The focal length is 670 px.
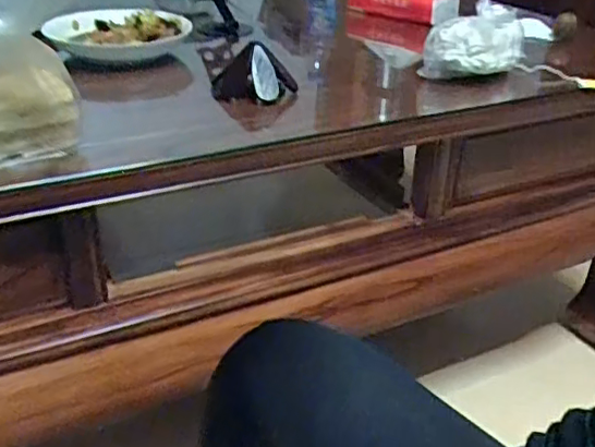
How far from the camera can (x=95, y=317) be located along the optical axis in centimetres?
68.9

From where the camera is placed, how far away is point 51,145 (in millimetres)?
617

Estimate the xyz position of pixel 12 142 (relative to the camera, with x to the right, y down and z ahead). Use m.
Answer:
(-0.258, -0.073, 0.599)

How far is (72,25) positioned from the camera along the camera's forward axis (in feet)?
3.13

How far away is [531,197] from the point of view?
963 mm

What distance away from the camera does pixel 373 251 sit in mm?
835

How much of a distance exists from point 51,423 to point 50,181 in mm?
279

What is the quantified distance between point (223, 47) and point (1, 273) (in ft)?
1.95

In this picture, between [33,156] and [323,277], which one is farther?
[323,277]

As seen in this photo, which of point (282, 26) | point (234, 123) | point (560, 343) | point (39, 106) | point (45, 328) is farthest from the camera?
point (282, 26)

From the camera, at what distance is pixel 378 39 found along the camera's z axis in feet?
3.99

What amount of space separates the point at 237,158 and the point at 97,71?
12.21 inches

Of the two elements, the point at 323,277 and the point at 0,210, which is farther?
the point at 323,277

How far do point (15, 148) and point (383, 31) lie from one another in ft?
2.48

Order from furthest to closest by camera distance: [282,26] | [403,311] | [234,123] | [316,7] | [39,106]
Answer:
1. [282,26]
2. [316,7]
3. [403,311]
4. [234,123]
5. [39,106]

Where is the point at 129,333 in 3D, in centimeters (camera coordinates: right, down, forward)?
(-18.0, 11.7, 71.0)

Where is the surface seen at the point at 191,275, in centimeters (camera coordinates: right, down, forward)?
(-11.9, 5.8, 74.8)

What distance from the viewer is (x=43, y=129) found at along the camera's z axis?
0.61 m

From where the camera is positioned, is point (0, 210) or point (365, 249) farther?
point (365, 249)

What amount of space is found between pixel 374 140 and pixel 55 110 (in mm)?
339

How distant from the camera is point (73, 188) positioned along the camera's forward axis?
0.62 m

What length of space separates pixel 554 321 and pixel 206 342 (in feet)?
2.59

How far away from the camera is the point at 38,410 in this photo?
0.70 metres
